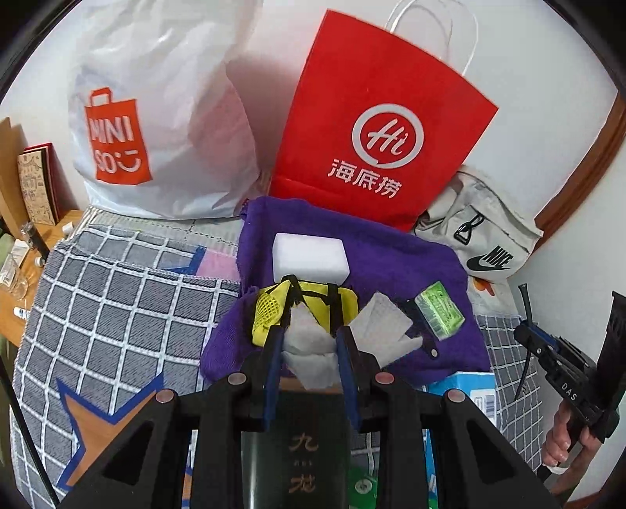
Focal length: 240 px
depth at the spot at (430, 200) ... 30.2 centimetres
less depth (the spot at (391, 292) vs the spot at (305, 318)) ... the spot at (305, 318)
viewer distance to the spot at (213, 299) ... 22.9 centimetres
distance between the spot at (305, 318) and the spot at (360, 120) ... 21.7 centimetres
the spot at (203, 362) or the spot at (435, 306) farther away ... the spot at (435, 306)
estimated 3D distance, the spot at (391, 292) to the spot at (430, 200) ... 14.4 centimetres
